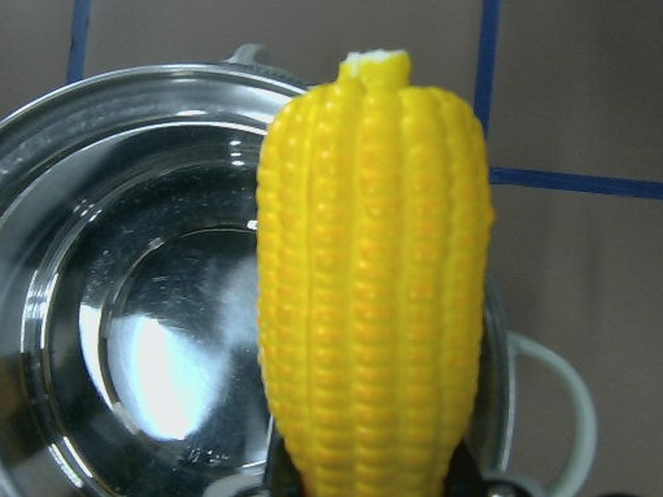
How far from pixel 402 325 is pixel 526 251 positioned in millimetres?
254

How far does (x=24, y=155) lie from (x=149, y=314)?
4.72 inches

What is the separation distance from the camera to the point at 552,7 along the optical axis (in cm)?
35.3

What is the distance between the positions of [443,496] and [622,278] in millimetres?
266

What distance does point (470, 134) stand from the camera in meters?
0.117

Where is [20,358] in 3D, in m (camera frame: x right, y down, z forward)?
(-0.142, 0.050, 0.272)

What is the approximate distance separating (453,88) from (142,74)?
0.644 ft

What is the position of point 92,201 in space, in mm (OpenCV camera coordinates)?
(-109, -21, 271)

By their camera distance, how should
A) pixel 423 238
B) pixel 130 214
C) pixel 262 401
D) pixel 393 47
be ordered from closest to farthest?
pixel 423 238, pixel 130 214, pixel 262 401, pixel 393 47

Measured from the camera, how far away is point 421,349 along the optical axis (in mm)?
120

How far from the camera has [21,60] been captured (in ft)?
1.153

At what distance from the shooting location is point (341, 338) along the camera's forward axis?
121 millimetres

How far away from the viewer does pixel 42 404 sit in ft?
0.924

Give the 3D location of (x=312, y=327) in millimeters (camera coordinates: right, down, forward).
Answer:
(-4, 16, 122)

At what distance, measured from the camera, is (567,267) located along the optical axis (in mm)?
353

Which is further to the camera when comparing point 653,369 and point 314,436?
point 653,369

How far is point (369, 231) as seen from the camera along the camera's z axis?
114mm

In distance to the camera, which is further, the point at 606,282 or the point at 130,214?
the point at 606,282

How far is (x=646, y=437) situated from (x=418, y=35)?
267 mm

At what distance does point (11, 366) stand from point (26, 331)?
17 millimetres

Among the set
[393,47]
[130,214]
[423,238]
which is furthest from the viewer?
[393,47]

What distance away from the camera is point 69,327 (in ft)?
0.978
